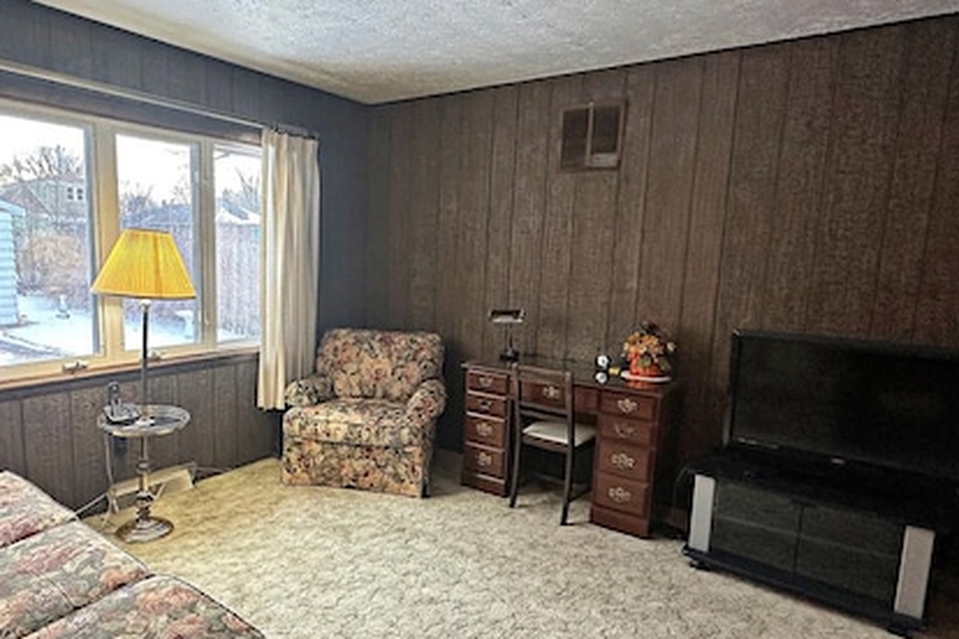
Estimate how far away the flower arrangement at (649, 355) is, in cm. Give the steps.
Endpoints: (649, 321), (649, 382)
Real size: about 32.7 cm
Size in pixels = 382 - 321 = 61 px
Focal length: about 640 px
Distance from the camera = focal length * real size / size in pixels = 640 * 32.7 / 61 = 343.1 cm
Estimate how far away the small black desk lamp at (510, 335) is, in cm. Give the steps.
Endpoints: (509, 309), (509, 365)
Real size: about 34.4 cm
Size in pixels = 365 - 309 = 56 px
Distance from the camera = focal length * real size / size in pixels = 640 * 34.4 / 56 = 393.1 cm
